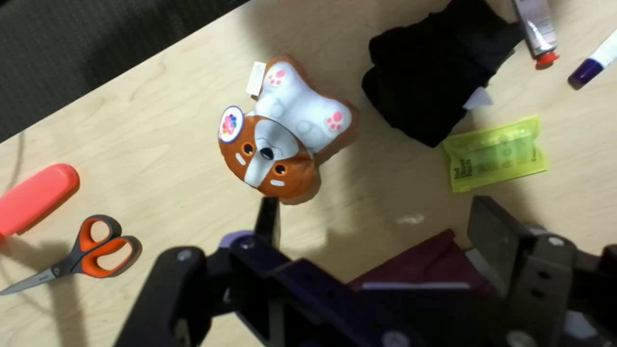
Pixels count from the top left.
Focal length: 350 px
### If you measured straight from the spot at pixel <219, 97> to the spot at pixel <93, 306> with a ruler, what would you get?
About 32.3 centimeters.

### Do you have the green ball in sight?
Nope.

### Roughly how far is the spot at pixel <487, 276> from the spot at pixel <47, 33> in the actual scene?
About 145.7 centimeters.

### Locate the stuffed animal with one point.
<289, 127>

